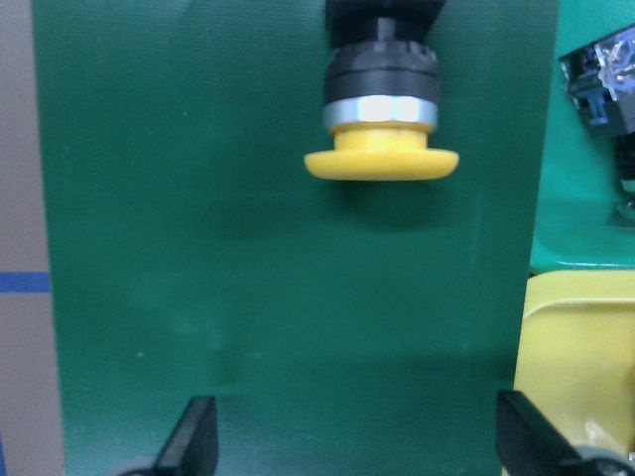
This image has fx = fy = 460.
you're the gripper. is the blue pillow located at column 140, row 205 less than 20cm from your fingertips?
I can't see the blue pillow here.
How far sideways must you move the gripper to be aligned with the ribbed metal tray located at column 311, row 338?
No ribbed metal tray in view, so I can't say.
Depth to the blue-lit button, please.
This photo doesn't show any blue-lit button.
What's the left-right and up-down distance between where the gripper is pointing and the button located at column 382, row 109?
right: 0.4cm, up: 9.4cm
